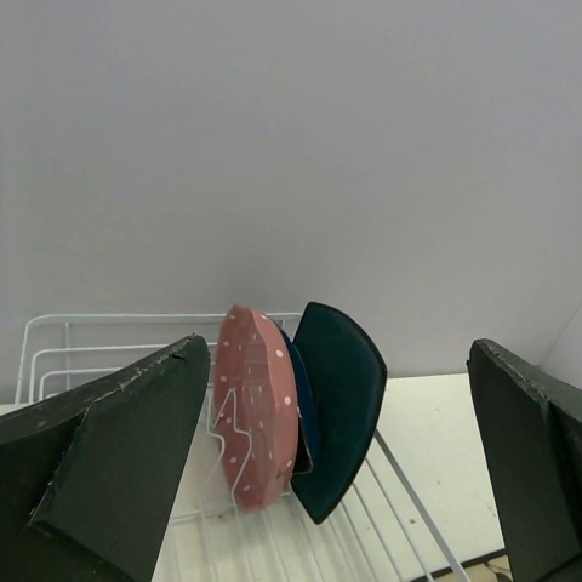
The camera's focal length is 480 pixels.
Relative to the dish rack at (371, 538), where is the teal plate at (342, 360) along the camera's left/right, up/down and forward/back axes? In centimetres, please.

2.9 centimeters to the left, 19.1 centimeters up and 3.4 centimeters back.

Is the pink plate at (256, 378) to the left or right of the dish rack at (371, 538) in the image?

Left.

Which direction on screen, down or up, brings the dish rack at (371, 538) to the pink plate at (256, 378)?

Up.

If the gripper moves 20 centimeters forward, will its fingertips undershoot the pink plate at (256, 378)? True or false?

False.

